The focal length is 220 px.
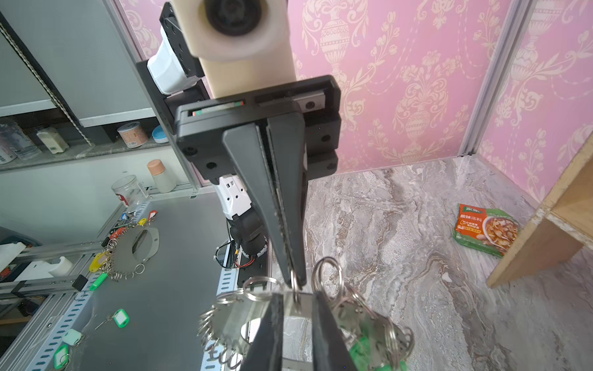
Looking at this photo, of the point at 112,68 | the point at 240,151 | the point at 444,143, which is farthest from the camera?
the point at 444,143

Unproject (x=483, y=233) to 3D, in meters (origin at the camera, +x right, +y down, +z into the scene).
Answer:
(0.450, 0.107, 0.536)

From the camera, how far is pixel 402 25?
58.6 centimetres

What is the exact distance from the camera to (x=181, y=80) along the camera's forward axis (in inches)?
12.04

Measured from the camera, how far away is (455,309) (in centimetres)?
44.3

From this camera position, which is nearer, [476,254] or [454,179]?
[476,254]

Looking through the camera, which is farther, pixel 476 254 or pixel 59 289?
pixel 59 289

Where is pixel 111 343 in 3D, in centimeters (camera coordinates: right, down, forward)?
(-39.4, 31.5, 48.2)

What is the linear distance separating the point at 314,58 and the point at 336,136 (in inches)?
22.03

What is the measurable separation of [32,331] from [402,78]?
1139 mm

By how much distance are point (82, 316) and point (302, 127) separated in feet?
2.40

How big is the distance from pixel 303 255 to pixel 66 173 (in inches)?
47.22

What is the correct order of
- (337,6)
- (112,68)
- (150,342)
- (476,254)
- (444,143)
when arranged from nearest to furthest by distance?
1. (150,342)
2. (476,254)
3. (337,6)
4. (112,68)
5. (444,143)

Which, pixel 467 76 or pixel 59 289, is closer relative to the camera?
pixel 59 289

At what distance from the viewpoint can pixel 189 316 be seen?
50.3 cm

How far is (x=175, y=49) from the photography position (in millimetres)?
230

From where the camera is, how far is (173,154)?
822 millimetres

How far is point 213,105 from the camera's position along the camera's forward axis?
0.13 metres

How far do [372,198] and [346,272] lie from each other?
0.25 m

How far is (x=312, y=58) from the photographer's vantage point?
62.3 centimetres

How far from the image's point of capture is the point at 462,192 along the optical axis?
65.4 centimetres

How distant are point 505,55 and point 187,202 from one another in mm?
1086

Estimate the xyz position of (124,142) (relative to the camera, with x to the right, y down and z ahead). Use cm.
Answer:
(-66.9, -15.8, 85.4)
